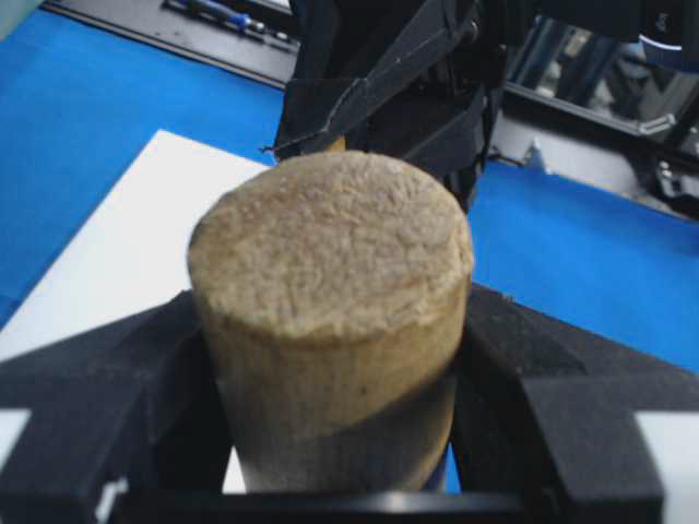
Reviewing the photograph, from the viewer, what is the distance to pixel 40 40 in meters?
0.614

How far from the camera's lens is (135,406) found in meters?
0.089

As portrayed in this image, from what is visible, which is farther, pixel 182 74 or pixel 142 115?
pixel 182 74

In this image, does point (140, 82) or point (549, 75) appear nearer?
point (140, 82)

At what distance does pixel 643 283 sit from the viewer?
0.603 m

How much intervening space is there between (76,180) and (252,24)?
36.0 centimetres

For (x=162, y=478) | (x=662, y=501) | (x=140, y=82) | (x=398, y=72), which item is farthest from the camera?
(x=140, y=82)

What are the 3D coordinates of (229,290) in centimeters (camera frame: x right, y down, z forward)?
(-1.4, 0.4, 9.1)

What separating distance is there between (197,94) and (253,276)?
1.847ft

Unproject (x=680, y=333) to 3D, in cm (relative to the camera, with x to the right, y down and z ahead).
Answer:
(28.0, 6.1, 56.4)

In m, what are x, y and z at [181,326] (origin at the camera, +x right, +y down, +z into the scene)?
(-0.026, 0.011, 0.115)

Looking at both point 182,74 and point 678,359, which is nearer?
point 678,359

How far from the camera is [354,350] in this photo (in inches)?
3.30

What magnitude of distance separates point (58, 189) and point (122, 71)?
17.8 centimetres

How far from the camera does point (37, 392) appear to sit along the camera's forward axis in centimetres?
9.1

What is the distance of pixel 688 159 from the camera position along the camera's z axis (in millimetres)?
803

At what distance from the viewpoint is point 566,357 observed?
0.324 ft

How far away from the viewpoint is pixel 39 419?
0.292 feet

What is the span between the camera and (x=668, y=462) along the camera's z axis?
0.074 metres

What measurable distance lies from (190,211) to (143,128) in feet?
0.353

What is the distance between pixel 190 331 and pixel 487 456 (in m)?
0.053

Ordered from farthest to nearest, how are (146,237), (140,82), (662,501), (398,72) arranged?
(140,82) > (146,237) > (398,72) > (662,501)

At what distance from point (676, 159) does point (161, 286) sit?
636mm
